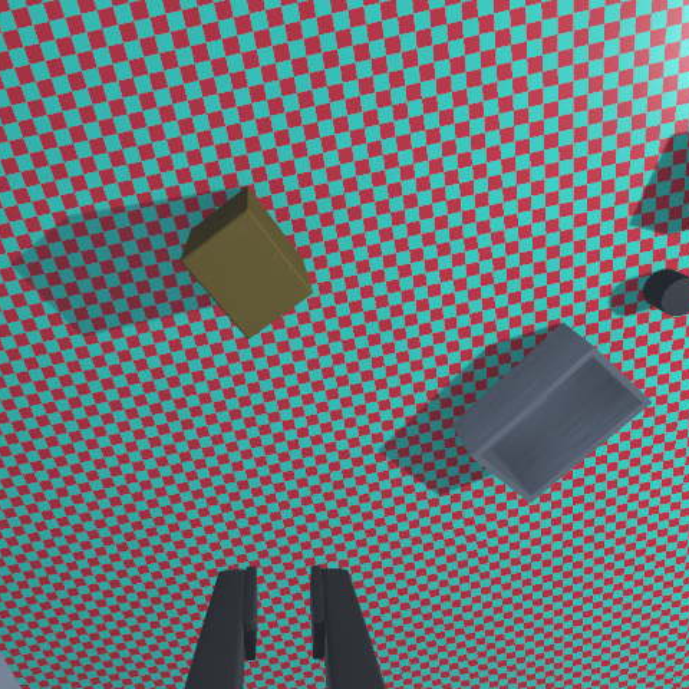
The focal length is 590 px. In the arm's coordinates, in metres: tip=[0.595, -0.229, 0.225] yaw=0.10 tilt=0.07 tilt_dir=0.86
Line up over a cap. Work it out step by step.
Cap: at (672, 292)
Going straight down, the gripper lands at: (263, 308)
Gap right in the image ≈ 0.254 m
Gap up in the image ≈ -0.015 m (as if seen from straight overhead; perspective puts the point's pixel above the landing spot)
Image right, in the arm's axes = (cos(yaw), sin(yaw)) = (cos(0.10), sin(0.10)) = (0.995, 0.100)
Image up, in the arm's axes = (-sin(yaw), cos(yaw)) = (-0.100, 0.995)
Move = gap right × image right + gap up × image up = 0.254 × (0.995, 0.100) + (-0.015) × (-0.100, 0.995) = (0.254, 0.010) m
Goal = tip + move = (0.595, -0.229) + (0.254, 0.010) = (0.849, -0.219) m
Distance to move = √(0.254² + 0.010²) = 0.254 m
Lined up already (within 0.02 m)? 0.254 ≥ 0.02, so no
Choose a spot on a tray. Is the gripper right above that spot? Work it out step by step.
Tray: at (554, 419)
Going straight down, the gripper lands at: (263, 308)
Gap right in the image ≈ 0.206 m
Gap up in the image ≈ -0.115 m
Image right, in the arm's axes = (cos(yaw), sin(yaw)) = (cos(0.10), sin(0.10)) = (0.995, 0.100)
Image up, in the arm's axes = (-sin(yaw), cos(yaw)) = (-0.100, 0.995)
Move = gap right × image right + gap up × image up = 0.206 × (0.995, 0.100) + (-0.115) × (-0.100, 0.995) = (0.216, -0.094) m
Goal = tip + move = (0.595, -0.229) + (0.216, -0.094) = (0.811, -0.323) m
Distance to move = √(0.216² + (-0.094)²) = 0.236 m
Lined up (within 0.02 m)? 0.236 ≥ 0.02, so no
